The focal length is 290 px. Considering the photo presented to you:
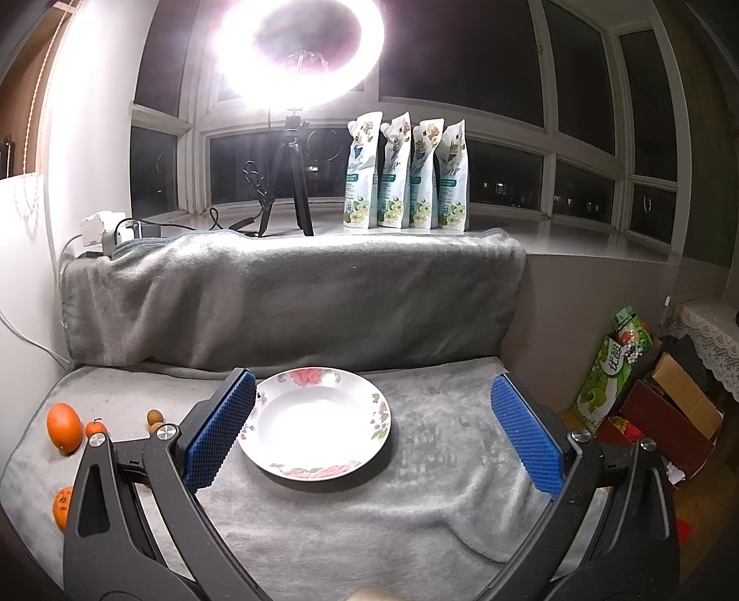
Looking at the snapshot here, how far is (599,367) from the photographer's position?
514 mm

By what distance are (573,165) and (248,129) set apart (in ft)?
5.138

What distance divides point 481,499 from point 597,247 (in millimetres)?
1743

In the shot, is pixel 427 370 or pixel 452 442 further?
pixel 427 370

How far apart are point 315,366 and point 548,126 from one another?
1461 mm

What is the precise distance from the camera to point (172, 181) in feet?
2.779

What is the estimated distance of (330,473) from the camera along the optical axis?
8.94 inches

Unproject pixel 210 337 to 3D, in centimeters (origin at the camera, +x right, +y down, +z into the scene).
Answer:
(-23.5, 6.6, 36.6)

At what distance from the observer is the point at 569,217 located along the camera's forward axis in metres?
1.219

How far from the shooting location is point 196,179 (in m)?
0.914

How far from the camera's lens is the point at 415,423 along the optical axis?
1.056 ft

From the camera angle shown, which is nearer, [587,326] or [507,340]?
[507,340]

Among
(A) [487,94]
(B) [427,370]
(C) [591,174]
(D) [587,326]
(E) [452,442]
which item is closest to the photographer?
(E) [452,442]

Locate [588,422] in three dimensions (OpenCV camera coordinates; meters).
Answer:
(0.564, 0.339, 0.519)

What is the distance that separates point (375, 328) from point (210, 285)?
240 millimetres

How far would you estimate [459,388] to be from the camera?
379 mm

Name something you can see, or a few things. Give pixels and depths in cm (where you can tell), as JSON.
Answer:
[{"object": "plate", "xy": [324, 419], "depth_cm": 32.2}, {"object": "oranges", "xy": [65, 428]}]

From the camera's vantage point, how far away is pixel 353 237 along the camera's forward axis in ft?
1.282
